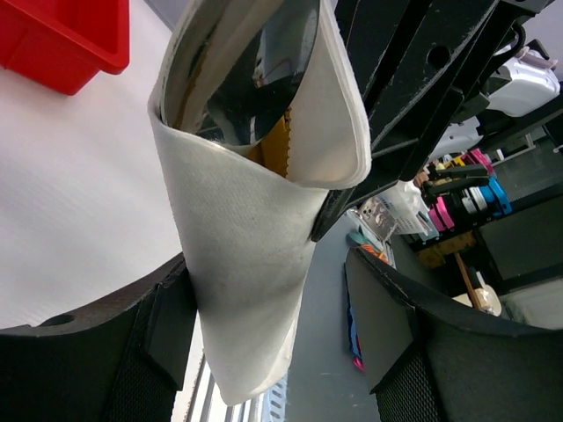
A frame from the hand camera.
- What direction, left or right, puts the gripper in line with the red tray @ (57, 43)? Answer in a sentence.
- The red tray @ (57, 43) lies to the gripper's left.
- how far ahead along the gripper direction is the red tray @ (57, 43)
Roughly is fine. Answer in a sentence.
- Along where the gripper points, the separation between its tips and the red tray @ (57, 43) is 8 in.
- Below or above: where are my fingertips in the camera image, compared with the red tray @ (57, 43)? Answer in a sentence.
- The fingertips appear below the red tray @ (57, 43) in the camera image.
